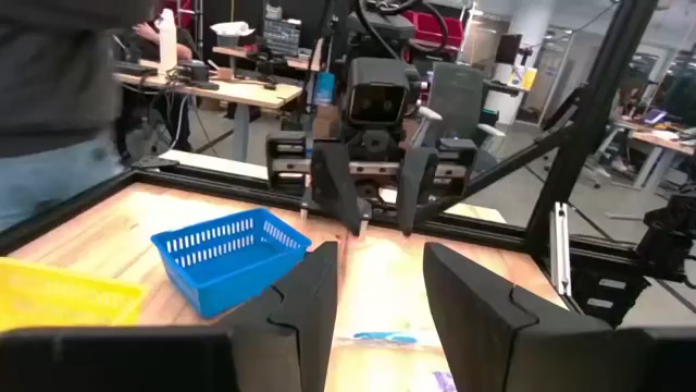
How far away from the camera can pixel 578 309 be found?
0.51 meters

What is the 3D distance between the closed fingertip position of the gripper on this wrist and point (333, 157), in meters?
0.18

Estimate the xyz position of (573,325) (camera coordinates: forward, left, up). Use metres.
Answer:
(0.058, -0.037, -0.021)

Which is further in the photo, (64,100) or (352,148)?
(64,100)

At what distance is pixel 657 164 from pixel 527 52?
189.9cm

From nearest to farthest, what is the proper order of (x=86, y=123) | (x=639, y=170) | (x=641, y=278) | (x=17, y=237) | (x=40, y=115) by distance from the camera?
(x=17, y=237)
(x=40, y=115)
(x=86, y=123)
(x=641, y=278)
(x=639, y=170)

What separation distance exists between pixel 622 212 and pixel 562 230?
3642 mm

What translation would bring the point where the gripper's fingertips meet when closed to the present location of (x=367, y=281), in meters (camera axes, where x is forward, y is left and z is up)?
(0.376, -0.012, -0.094)

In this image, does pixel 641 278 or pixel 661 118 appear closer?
pixel 641 278

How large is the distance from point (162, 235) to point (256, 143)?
2623 mm

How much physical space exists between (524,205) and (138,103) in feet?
8.98

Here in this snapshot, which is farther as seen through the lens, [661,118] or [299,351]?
[661,118]

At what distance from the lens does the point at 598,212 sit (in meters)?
3.28

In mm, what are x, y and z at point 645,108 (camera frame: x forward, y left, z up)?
(3727, -3153, 973)

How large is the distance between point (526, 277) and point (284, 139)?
0.47 meters

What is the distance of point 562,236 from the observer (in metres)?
0.57

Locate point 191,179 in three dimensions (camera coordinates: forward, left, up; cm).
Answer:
(65.5, 29.7, 3.8)

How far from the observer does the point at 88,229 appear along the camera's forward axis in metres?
0.48

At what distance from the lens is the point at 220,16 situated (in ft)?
10.63

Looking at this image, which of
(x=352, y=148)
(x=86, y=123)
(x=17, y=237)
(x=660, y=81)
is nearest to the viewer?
(x=352, y=148)

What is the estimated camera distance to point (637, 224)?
3.18m

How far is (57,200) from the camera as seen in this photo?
20.08 inches

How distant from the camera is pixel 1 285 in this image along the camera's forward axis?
0.33m

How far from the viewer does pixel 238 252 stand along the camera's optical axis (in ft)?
1.60

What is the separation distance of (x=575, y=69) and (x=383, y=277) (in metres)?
4.26

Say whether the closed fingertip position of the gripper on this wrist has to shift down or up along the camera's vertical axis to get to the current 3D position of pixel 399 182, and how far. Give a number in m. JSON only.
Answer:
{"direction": "up", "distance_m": 0.033}

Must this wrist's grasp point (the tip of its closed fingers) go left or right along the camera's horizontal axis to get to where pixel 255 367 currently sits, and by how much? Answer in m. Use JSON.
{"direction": "left", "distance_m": 0.022}
